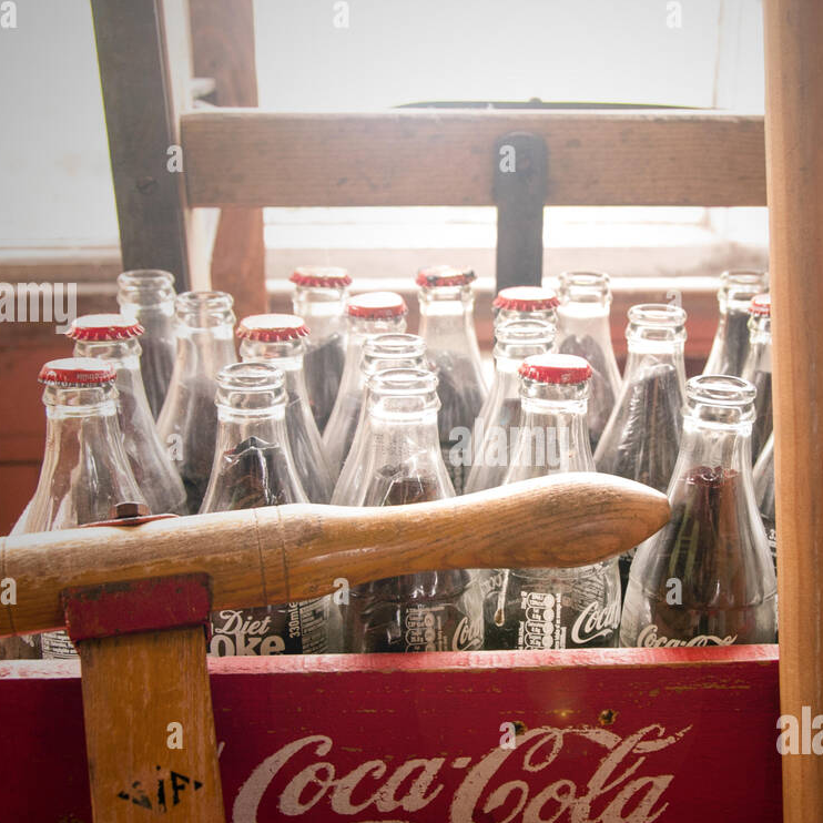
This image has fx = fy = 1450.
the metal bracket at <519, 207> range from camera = 754 mm.
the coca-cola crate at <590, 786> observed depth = 553 mm.
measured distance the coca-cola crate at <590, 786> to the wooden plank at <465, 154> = 351 mm.
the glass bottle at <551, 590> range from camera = 594 mm.
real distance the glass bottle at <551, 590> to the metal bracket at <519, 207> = 249 mm.
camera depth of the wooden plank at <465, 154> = 746 mm.
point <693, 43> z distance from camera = 1113 mm.
